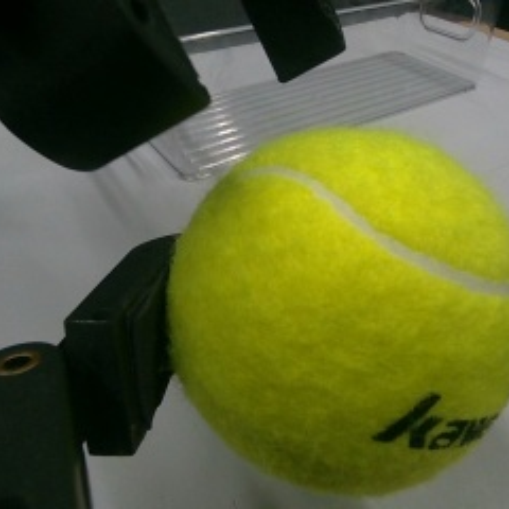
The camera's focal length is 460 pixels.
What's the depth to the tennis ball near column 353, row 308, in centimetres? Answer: 5 centimetres
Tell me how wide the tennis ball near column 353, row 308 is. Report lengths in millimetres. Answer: 48 millimetres
